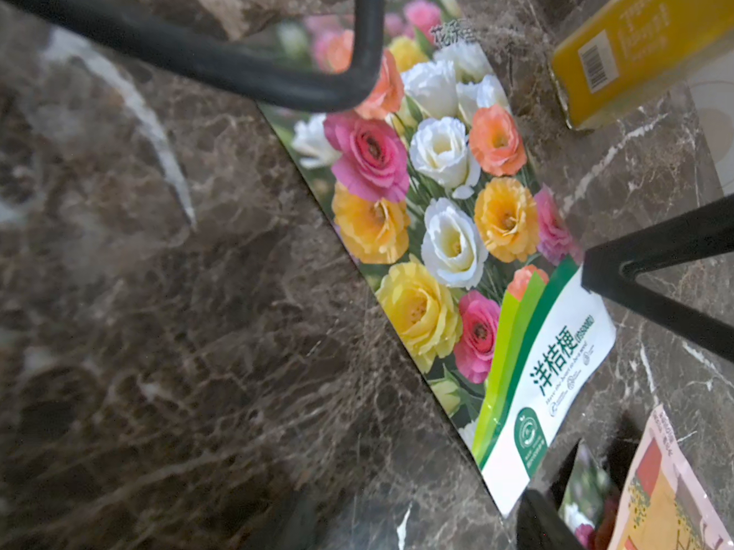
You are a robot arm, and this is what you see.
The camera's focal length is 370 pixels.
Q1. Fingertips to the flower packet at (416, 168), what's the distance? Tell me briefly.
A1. The flower packet at (416, 168) lies roughly 108 millimetres from the fingertips.

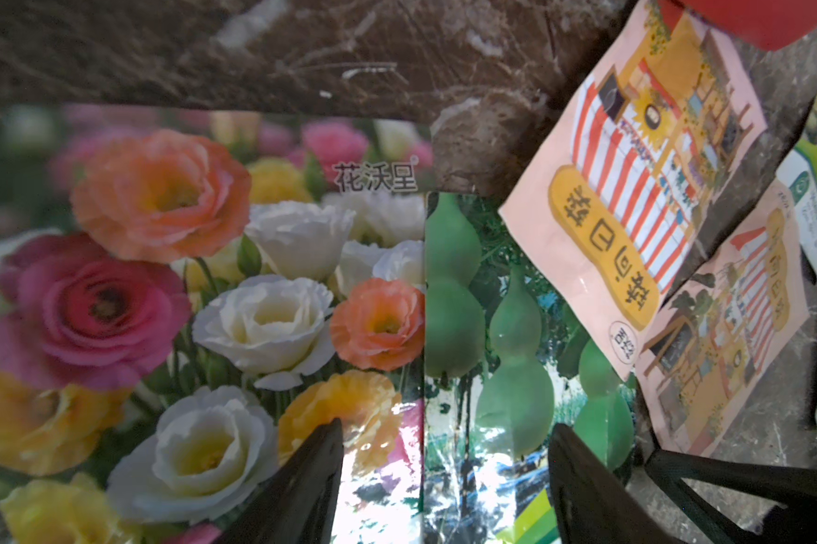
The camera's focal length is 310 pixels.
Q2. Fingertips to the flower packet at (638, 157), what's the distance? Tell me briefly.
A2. The flower packet at (638, 157) lies roughly 140 millimetres from the fingertips.

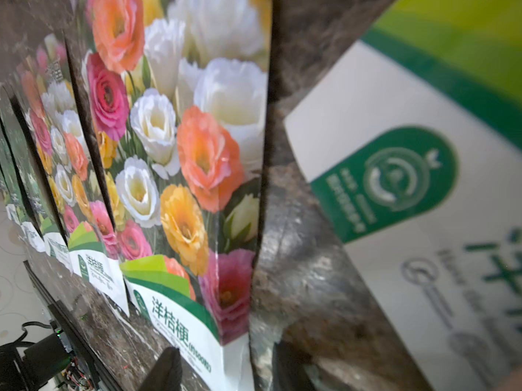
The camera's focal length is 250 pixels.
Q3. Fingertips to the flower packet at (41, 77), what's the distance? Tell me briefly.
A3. The flower packet at (41, 77) lies roughly 194 millimetres from the fingertips.

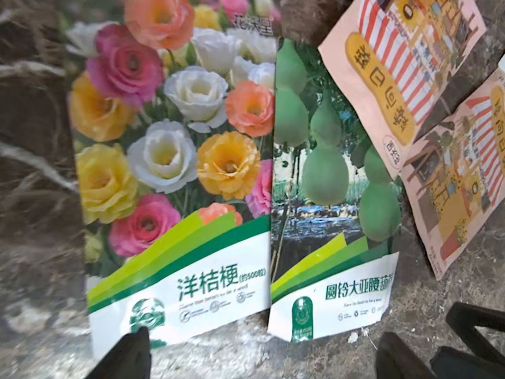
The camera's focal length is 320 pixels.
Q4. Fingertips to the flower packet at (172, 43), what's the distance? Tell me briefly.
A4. The flower packet at (172, 43) lies roughly 138 millimetres from the fingertips.

